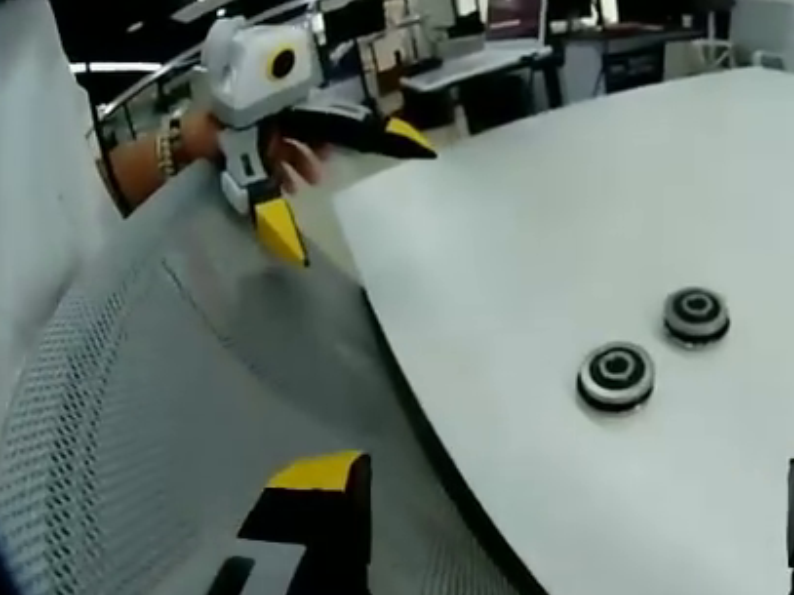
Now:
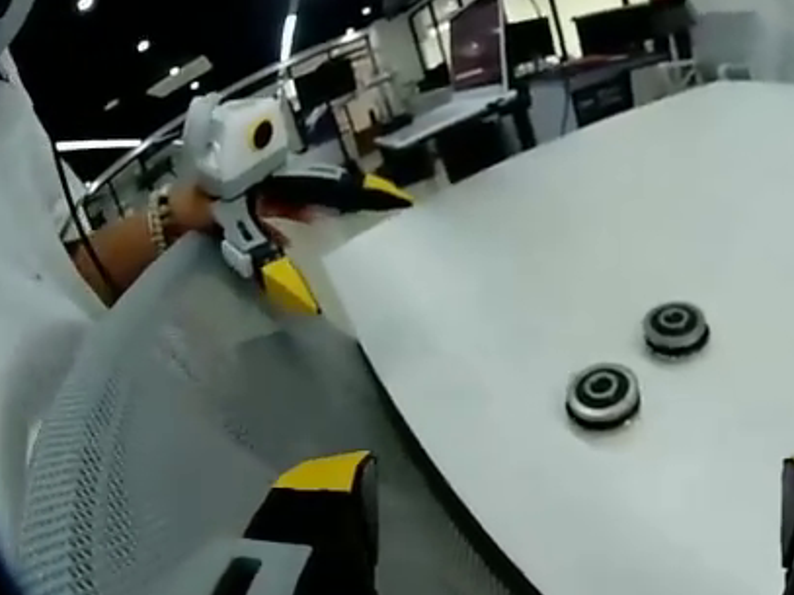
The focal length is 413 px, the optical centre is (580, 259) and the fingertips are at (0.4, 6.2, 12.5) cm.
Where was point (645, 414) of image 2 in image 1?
[657, 401]
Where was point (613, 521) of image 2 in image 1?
[614, 511]
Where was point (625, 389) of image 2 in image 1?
[640, 372]
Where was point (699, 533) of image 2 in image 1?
[698, 531]
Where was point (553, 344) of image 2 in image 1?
[564, 315]
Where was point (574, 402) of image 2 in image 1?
[587, 380]
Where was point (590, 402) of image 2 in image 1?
[603, 382]
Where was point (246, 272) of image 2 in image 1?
[242, 208]
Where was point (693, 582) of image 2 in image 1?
[687, 581]
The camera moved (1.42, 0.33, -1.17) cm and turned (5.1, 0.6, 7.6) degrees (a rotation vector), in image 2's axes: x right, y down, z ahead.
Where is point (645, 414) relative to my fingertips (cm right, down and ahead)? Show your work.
Same point in image 1: (657, 401)
Lens distortion: small
With the camera's turn undone = (657, 401) rotated by (-5.1, -0.6, -7.6) degrees = (676, 431)
Shift in x = 676 - 645 = 31 px
Pixels from centre = 676 - 580 = 96 px
Depth = (focal length × move right - pixels from centre × move ahead) / shift = (413 × 1.42 - 96 × (-1.17)) / 31 = (586.46 - (-112.32)) / 31 = 698.78 / 31 = 22.5 cm
Right of the camera ≈ 3.8 cm
Down from the camera ≈ 9.0 cm
Offset = (right, down, depth) - fingertips = (3.8, 9.0, 22.5) - (0.4, 6.2, 12.5) = (3.4, 2.8, 10.0) cm
Is that point where the fingertips would close? no
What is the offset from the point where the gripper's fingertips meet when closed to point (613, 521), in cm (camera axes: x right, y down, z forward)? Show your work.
Same point in image 1: (614, 511)
Lens distortion: too large to triangulate
Estimated depth ≈ 16.8 cm
Right of the camera ≈ 1.6 cm
Down from the camera ≈ 12.5 cm
Offset = (right, down, depth) - fingertips = (1.6, 12.5, 16.8) - (0.4, 6.2, 12.5) = (1.2, 6.3, 4.3) cm
Is that point where the fingertips would close? no
